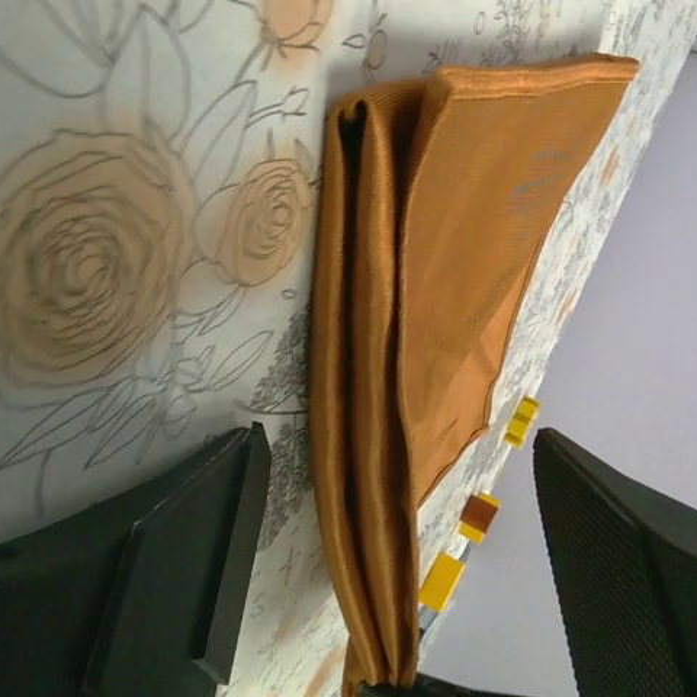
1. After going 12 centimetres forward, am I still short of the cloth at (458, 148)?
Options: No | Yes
No
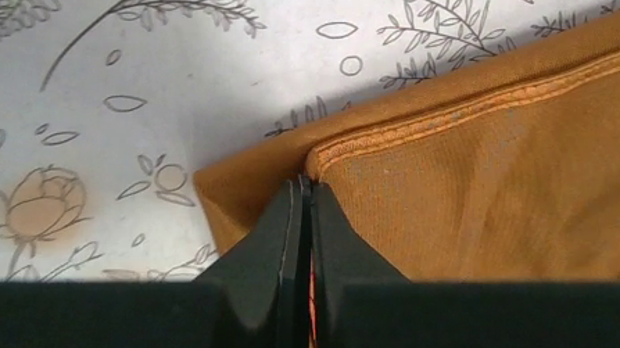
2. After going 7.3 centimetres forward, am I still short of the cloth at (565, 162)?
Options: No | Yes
No
